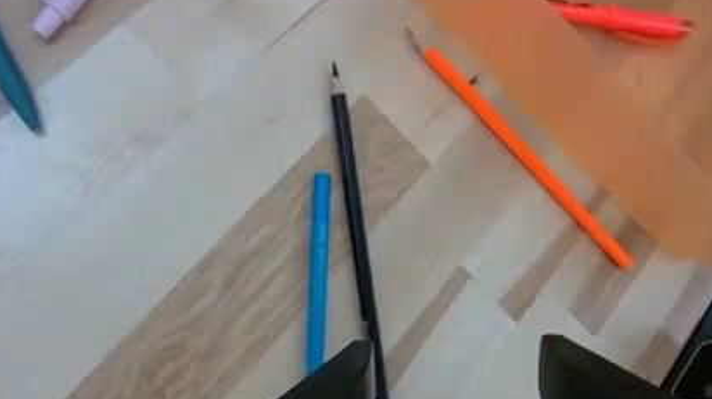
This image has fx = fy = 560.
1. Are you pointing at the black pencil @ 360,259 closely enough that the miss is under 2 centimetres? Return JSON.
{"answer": false}
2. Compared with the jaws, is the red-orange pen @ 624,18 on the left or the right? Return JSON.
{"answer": "right"}
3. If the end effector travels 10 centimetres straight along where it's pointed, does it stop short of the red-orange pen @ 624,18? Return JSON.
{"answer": true}
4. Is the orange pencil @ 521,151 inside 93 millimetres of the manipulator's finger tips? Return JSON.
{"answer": false}
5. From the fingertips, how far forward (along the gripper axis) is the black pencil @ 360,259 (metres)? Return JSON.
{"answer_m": 0.141}
